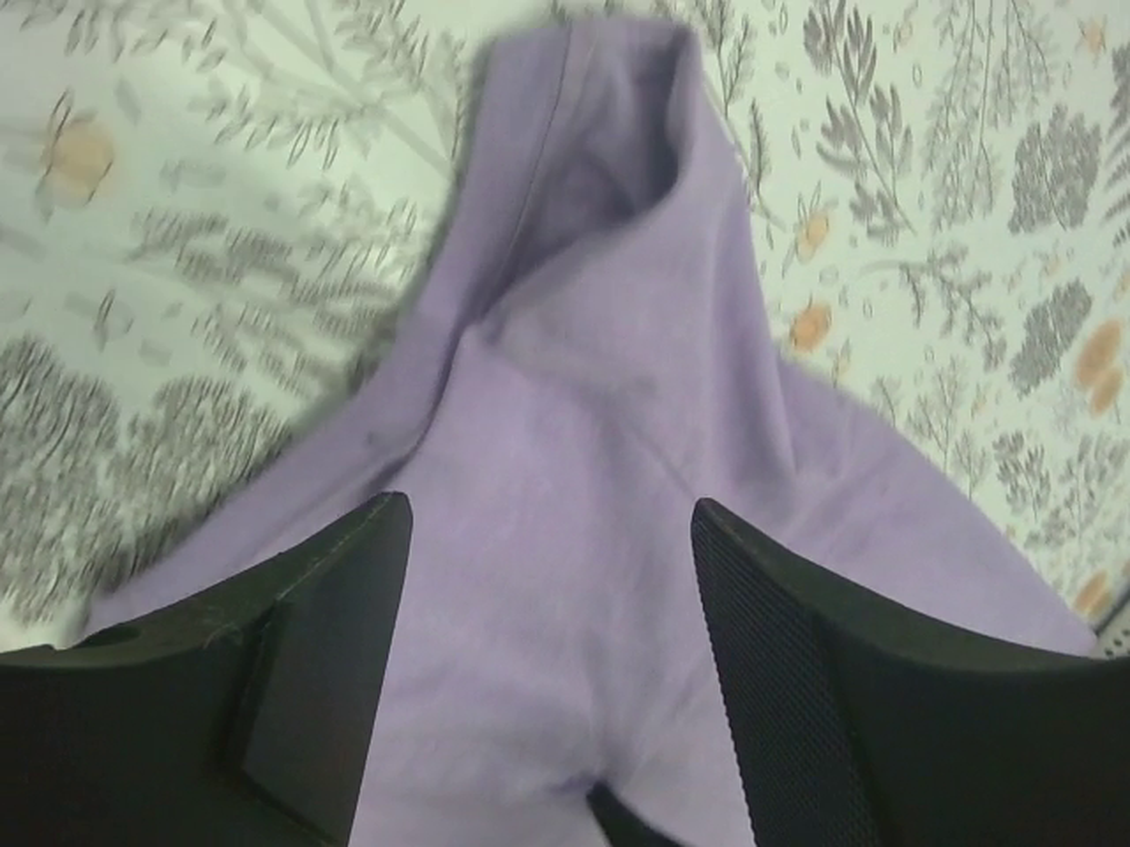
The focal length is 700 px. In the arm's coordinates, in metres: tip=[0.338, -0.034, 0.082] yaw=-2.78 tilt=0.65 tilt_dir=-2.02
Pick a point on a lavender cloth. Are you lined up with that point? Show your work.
Lavender cloth: at (583, 378)
Spot straight below the gripper: (434, 402)
Gap right in the picture ≈ 0.047 m
Gap up in the picture ≈ 0.002 m
Picture right, in the arm's axes = (cos(yaw), sin(yaw)) = (cos(-2.78), sin(-2.78)) = (-0.935, -0.354)
Picture up, in the arm's axes = (-sin(yaw), cos(yaw)) = (0.354, -0.935)
Move = gap right × picture right + gap up × picture up = 0.047 × (-0.935, -0.354) + 0.002 × (0.354, -0.935) = (-0.043, -0.019) m
New position = tip + move = (0.338, -0.034) + (-0.043, -0.019) = (0.295, -0.053) m
Distance to move = √((-0.043)² + (-0.019)²) = 0.047 m
Lined up (within 0.02 m)? 0.047 ≥ 0.02, so no
